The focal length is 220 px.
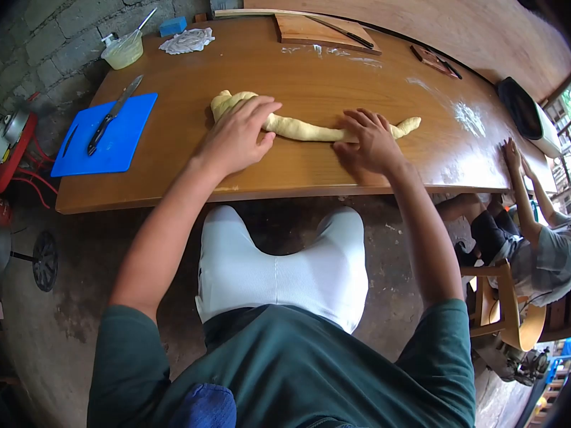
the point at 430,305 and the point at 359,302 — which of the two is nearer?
the point at 430,305

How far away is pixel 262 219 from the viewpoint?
1122 millimetres

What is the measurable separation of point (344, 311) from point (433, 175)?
0.418 m

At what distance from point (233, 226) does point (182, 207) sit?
1.246ft

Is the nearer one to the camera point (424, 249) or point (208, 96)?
point (424, 249)

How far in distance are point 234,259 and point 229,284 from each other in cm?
7.2

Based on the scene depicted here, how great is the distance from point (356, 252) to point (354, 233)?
0.061 meters

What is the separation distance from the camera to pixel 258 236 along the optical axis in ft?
3.642

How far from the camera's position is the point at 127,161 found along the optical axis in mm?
375

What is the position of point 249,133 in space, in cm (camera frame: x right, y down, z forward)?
(-5.2, -11.8, 30.6)

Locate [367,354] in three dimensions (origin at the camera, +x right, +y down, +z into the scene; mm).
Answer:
(130, 220, 276)

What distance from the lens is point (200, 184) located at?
29.1cm

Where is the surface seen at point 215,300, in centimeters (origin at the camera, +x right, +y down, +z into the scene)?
(-17.7, 22.2, 51.4)

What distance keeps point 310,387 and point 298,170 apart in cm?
35.0

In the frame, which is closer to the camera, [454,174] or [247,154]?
[247,154]

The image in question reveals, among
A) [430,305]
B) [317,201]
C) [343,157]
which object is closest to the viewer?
[430,305]

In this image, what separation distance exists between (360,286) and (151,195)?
59.0 cm

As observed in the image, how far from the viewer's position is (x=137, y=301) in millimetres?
233

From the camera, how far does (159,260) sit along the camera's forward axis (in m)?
0.265

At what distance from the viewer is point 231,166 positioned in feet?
1.014

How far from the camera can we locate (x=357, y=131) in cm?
38.6

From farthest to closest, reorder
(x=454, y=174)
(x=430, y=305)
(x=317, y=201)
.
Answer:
(x=317, y=201)
(x=454, y=174)
(x=430, y=305)

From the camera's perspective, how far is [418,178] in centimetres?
33.4
